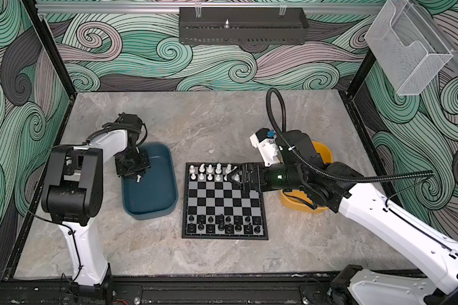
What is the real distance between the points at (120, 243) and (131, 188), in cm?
16.9
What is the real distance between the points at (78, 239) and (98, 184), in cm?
11.8
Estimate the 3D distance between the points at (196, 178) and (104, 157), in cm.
44.8
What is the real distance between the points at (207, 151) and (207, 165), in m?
0.102
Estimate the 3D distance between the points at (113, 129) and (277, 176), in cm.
39.4
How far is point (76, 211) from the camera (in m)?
0.528
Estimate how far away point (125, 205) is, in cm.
85.2
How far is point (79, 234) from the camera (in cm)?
55.9
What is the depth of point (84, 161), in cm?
54.1
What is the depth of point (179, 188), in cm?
97.0
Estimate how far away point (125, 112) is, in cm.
117.9
